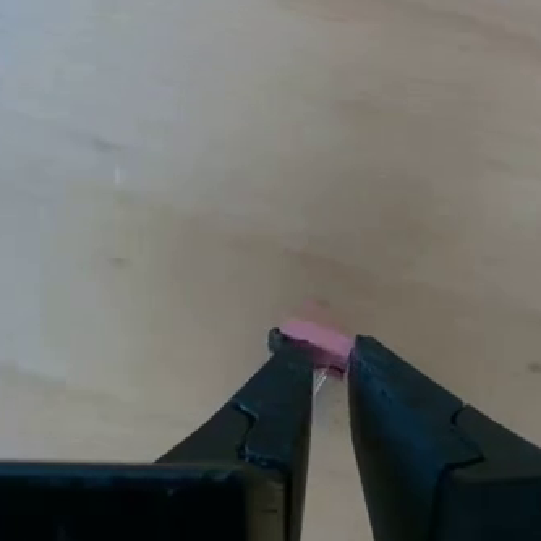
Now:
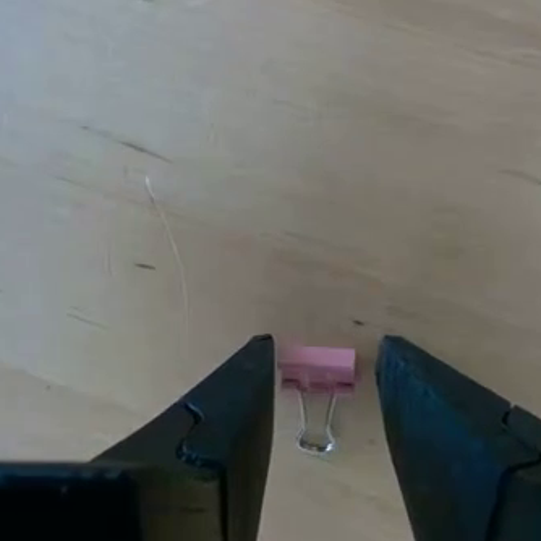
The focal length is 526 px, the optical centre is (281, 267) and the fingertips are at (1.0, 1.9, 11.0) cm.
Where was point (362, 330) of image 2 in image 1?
[342, 311]
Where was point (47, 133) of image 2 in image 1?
[38, 144]
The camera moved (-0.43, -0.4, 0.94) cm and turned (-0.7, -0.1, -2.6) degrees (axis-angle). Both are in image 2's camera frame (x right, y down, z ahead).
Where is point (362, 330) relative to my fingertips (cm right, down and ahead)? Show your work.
Same point in image 1: (342, 311)
Lens distortion: small
With the camera's turn undone = (342, 311) rotated by (0.7, 0.1, 2.6) degrees = (341, 307)
Shift in y = 307 - 330 = -23 px
Pixels from centre = 307 - 267 = 40 px
Depth = (focal length · move down - pixels from centre · move ahead) / shift = (526 · (-0.4) - 40 · 0.94) / (-23) = (-210.4 - 37.6) / (-23) = -248 / (-23) = 10.8 cm
Right of the camera = (x - centre x) · depth / focal length = (362 - 281) · 10.8 / 526 = 1.7 cm
Down from the camera = (y - centre y) · depth / focal length = (330 - 267) · 10.8 / 526 = 1.3 cm
Offset = (right, down, depth) - fingertips = (1.7, 1.3, 10.8) - (1.0, 1.9, 11.0) = (0.7, -0.6, -0.2) cm
Is that point where the fingertips would close? yes
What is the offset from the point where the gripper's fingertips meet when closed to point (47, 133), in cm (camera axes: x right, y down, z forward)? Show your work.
Same point in image 1: (38, 144)
Lens distortion: small
With the camera's turn undone = (38, 144) rotated by (0.7, 0.1, 2.6) degrees = (44, 126)
Shift in y = 126 - 133 = -7 px, too small to triangulate
Depth by eye ≈ 10.6 cm
Right of the camera = (x - centre x) · depth / focal length = (47 - 281) · 10.6 / 526 = -4.7 cm
Down from the camera = (y - centre y) · depth / focal length = (133 - 267) · 10.6 / 526 = -2.7 cm
Offset = (right, down, depth) - fingertips = (-4.7, -2.7, 10.6) - (1.0, 1.9, 11.0) = (-5.7, -4.6, -0.4) cm
Is that point where the fingertips would close? no
